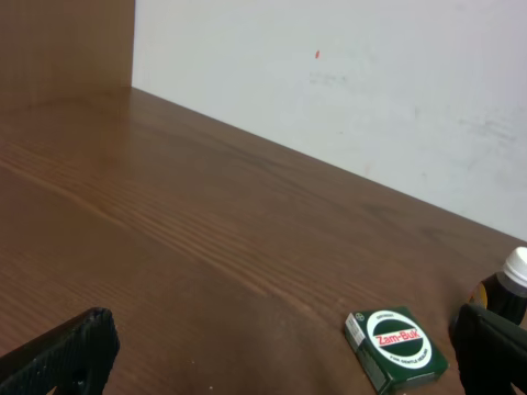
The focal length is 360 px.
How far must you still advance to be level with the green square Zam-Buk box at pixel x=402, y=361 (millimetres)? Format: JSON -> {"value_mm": 122}
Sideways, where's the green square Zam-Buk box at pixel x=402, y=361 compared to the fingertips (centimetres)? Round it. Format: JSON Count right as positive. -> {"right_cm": 10}
